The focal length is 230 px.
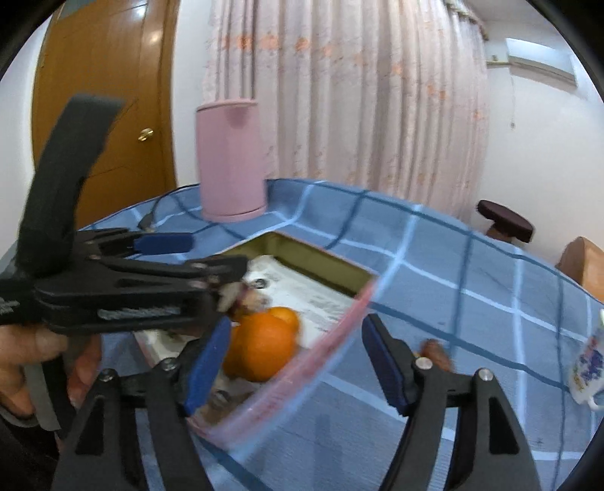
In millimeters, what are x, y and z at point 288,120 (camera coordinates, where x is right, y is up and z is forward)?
(-33, 655, 954)

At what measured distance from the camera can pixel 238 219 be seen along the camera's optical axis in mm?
413

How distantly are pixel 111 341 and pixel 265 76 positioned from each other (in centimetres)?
108.3

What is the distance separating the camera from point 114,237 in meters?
0.13

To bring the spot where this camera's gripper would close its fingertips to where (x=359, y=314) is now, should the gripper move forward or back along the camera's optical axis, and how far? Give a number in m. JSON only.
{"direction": "forward", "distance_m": 0.068}

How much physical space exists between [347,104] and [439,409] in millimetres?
1299

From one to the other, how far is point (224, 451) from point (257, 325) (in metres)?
0.10

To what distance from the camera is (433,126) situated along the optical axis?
123.7cm

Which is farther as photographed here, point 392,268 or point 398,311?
point 392,268

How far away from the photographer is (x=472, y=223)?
190.4 centimetres

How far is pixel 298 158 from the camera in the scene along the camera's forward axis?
103.5 centimetres

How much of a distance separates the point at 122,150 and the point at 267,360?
3.741 ft

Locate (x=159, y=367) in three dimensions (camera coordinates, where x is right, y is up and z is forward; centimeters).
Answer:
(-4.9, -3.9, 6.7)

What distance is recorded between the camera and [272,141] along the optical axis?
95.9 cm

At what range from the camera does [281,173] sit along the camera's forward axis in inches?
42.62

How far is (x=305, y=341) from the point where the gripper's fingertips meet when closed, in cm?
7.9

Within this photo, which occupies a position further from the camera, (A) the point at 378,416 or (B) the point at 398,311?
(B) the point at 398,311

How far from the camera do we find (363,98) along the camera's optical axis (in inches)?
39.45

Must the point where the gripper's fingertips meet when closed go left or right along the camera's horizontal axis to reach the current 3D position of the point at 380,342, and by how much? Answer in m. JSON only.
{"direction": "right", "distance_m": 0.035}

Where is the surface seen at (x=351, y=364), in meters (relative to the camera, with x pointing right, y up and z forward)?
(0.048, -0.090, 0.179)

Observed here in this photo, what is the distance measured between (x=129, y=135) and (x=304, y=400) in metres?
1.17

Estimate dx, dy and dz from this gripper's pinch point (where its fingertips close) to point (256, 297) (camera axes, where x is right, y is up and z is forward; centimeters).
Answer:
(-3.2, 0.6, 4.9)

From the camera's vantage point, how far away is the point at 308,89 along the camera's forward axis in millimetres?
866

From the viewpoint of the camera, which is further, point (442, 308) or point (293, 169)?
point (293, 169)

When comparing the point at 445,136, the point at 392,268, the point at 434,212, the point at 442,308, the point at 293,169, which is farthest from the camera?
the point at 445,136

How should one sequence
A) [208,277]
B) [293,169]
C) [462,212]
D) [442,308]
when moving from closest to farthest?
1. [208,277]
2. [442,308]
3. [293,169]
4. [462,212]

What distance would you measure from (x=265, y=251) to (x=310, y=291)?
0.08 meters
